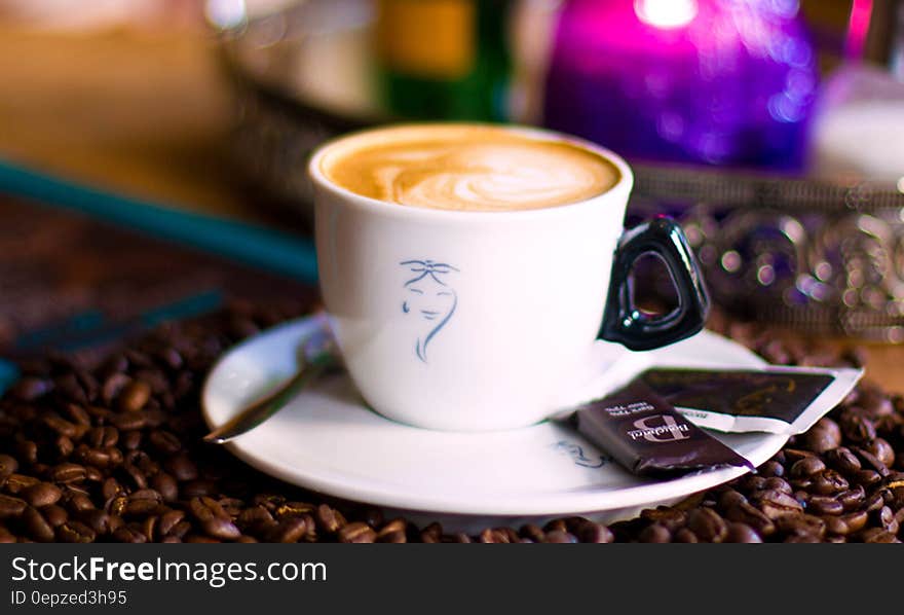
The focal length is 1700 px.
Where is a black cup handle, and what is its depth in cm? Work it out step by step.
Pixel: (682, 280)
Edge pixels: (644, 350), (666, 217)
Size in the image = √((666 - 644)² + (350 - 217)²) = 135 px
Real size ≈ 3.7 cm
Distance from the camera = focal length · real size / size in the image = 1700 · 3.7 / 135 = 46.6 cm
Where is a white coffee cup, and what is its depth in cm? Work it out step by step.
Pixel: (488, 297)
Edge pixels: (328, 306), (701, 288)
Size in the image = √((701 - 328)² + (306 - 288)²) = 373 px
Real size ≈ 10.1 cm
Distance from the camera = focal length · real size / size in the image = 1700 · 10.1 / 373 = 46.0 cm
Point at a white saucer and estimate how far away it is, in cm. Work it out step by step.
Pixel: (449, 459)
Edge pixels: (206, 418), (761, 463)
Size in the image = √((761 - 206)² + (463 - 418)²) = 557 px
Real size ≈ 14.8 cm
Distance from the camera = focal length · real size / size in the image = 1700 · 14.8 / 557 = 45.2 cm
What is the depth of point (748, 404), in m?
0.467
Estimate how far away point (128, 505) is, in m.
0.447
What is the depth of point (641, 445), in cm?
44.5
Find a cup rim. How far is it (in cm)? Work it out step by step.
Pixel: (464, 214)
Edge pixels: (310, 177), (631, 174)
Size in the image = √((631 - 310)² + (177 - 174)²) = 321 px
Real size ≈ 8.8 cm
Distance from the camera = focal length · real size / size in the image = 1700 · 8.8 / 321 = 46.6 cm
